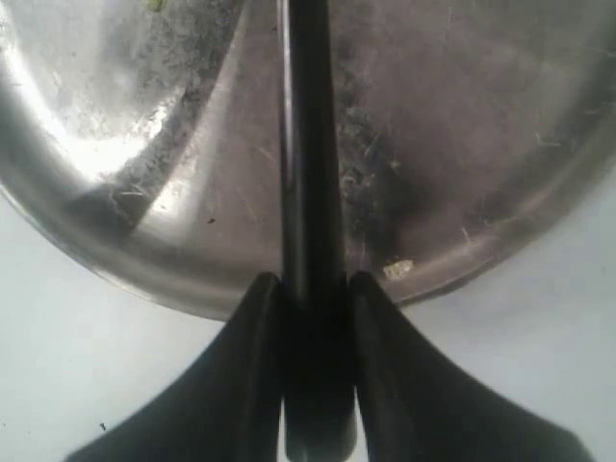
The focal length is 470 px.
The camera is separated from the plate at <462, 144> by 161 millimetres.
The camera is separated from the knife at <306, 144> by 114 millimetres.
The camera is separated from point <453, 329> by 176 millimetres.
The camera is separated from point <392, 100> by 161 millimetres.
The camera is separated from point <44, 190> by 184 millimetres.
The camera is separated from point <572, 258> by 169 millimetres.
